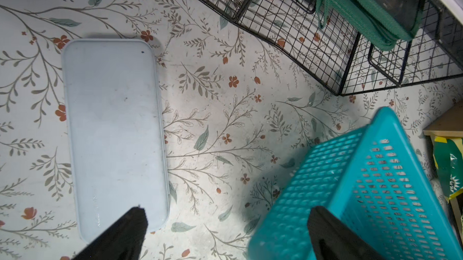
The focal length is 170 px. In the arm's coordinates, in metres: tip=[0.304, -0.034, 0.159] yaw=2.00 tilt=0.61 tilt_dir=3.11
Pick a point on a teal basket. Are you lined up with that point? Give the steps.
Teal basket: at (382, 203)
Going straight down, the gripper lands at: (192, 164)
Error right in the image ≈ 0.274 m
Error up in the image ≈ -0.060 m
Image right, in the arm's axes = (cos(yaw), sin(yaw)) = (cos(2.00), sin(2.00)) = (-0.416, 0.909)
Image up, in the arm's axes = (-sin(yaw), cos(yaw)) = (-0.909, -0.416)
Move = error right * image right + error up * image up = 0.274 * (-0.416, 0.909) + (-0.060) * (-0.909, -0.416) = (-0.059, 0.274) m
Target = tip + move = (0.304, -0.034) + (-0.059, 0.274) = (0.245, 0.240) m
Distance to move = sqrt((-0.059)^2 + 0.274^2) = 0.280 m
Lined up (within 0.02 m)? 0.280 >= 0.02, so no
